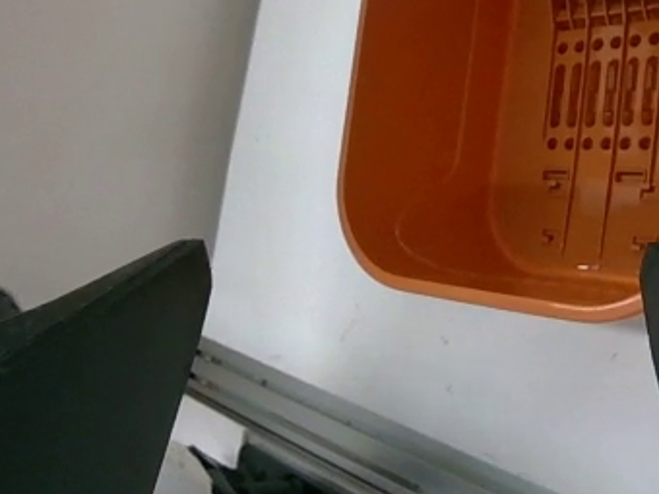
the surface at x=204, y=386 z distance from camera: 96.3 cm
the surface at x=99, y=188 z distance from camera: 92.8 cm
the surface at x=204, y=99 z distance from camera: 98.4 cm
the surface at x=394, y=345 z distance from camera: 70.7 cm
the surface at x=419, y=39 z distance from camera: 55.2 cm
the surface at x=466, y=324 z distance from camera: 64.3 cm
